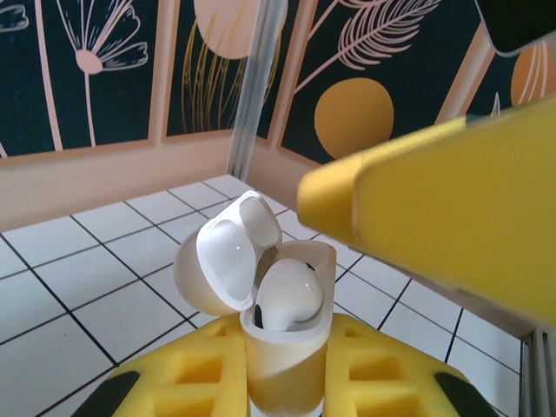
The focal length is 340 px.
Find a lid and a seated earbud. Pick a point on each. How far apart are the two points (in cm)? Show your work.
Lid: pixel (217, 260), depth ≈ 8.1 cm
Seated earbud: pixel (290, 294), depth ≈ 7.6 cm
Gap in the image plane ≈ 1.8 cm
Depth gap = 8.1 − 7.6 = 0.5 cm
Total distance = √(gap in the image plane² + depth gap²) = √(1.8² + 0.5²) = 1.9 cm
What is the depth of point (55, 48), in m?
0.465
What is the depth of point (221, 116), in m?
0.800
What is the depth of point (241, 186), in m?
0.839
